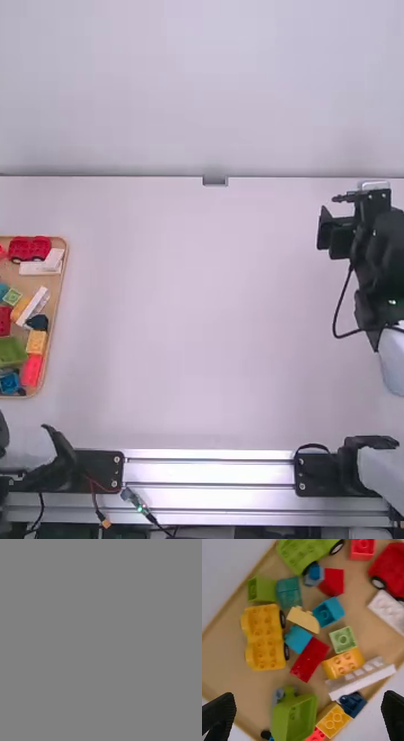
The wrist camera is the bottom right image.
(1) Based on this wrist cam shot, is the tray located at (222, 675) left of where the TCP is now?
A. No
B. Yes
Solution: B
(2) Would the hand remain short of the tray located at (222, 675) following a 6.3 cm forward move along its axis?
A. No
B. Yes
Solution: B
